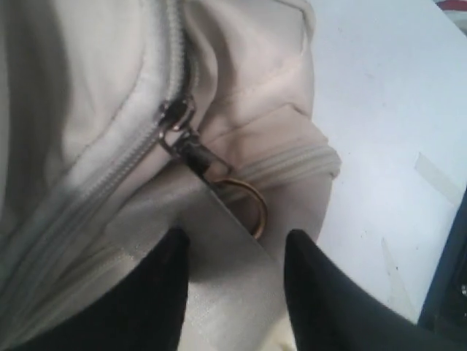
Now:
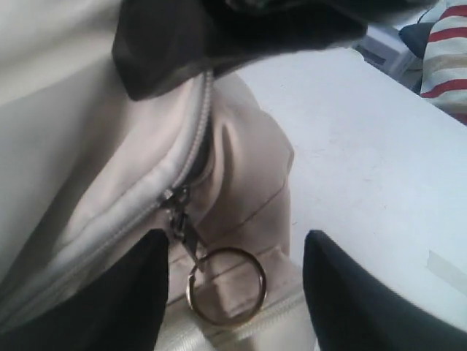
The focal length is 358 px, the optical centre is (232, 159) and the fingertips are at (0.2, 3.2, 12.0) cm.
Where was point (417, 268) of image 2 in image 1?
[406, 167]
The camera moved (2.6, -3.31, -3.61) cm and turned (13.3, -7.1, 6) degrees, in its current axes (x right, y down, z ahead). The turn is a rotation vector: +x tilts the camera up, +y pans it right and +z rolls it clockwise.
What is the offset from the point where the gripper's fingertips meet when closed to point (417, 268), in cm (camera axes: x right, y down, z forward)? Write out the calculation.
Match in image 1: (406, 167)
Lens distortion: small
Without the rotation = (406, 167) rotated by (-13.3, 7.1, -6) degrees = (475, 233)
Parallax in x = 475 - 417 = 58 px
Pixels from centre = 475 - 232 = 243 px
Depth = (focal length · move right - pixels from centre · move ahead) / parallax = (358 · 2.6 - 243 · (-3.61)) / 58 = (930.8 - (-877.23)) / 58 = 1808.03 / 58 = 31.2 cm
Right of the camera ≈ 16.0 cm
Down from the camera ≈ 9.4 cm
Offset = (right, down, depth) - fingertips = (16.0, 9.4, 31.2) - (0.2, 3.2, 12.0) = (15.8, 6.2, 19.2) cm
Would closing now pinch that exact spot? no
